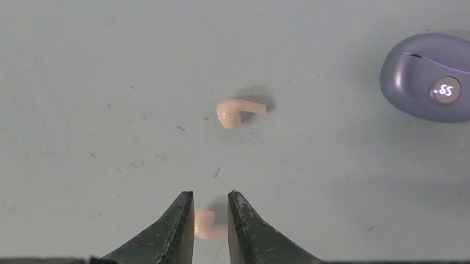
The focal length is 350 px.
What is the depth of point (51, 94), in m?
0.23
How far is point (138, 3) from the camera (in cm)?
22.6
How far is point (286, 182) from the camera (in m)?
0.23
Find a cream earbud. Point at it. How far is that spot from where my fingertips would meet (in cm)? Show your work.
Where the fingertips would meet: pixel (210, 199), depth ≈ 14.9 cm
Cream earbud: pixel (229, 110), depth ≈ 21.9 cm
Forward = object depth - fingertip depth = 21.9 - 14.9 = 7.0 cm
Right of the fingertips ≈ 1.2 cm
Down from the fingertips ≈ -4.7 cm
Total distance = sqrt(forward^2 + right^2 + down^2) = sqrt(7.0^2 + 1.2^2 + (-4.7)^2) = 8.5 cm
